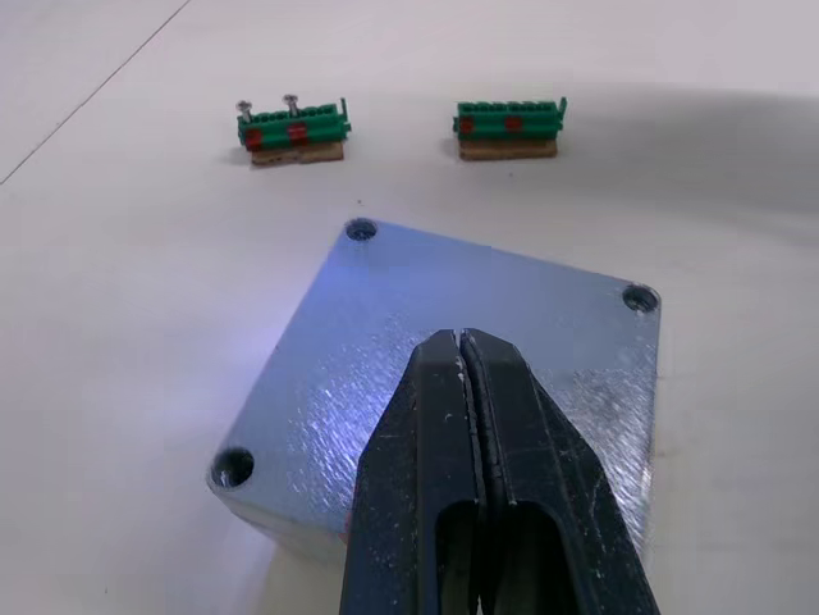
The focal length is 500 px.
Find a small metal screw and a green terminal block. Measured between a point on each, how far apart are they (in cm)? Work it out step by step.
Small metal screw: pixel (243, 105), depth ≈ 20.6 cm
Green terminal block: pixel (495, 131), depth ≈ 21.4 cm
Offset in the image plane ≈ 10.6 cm
Depth offset = 21.4 - 20.6 = 0.8 cm
Distance = √(offset in the image plane² + depth offset²) = √(10.6² + 0.8²) = 10.6 cm
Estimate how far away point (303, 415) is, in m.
0.099
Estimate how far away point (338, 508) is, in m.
0.088
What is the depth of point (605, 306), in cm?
11.0
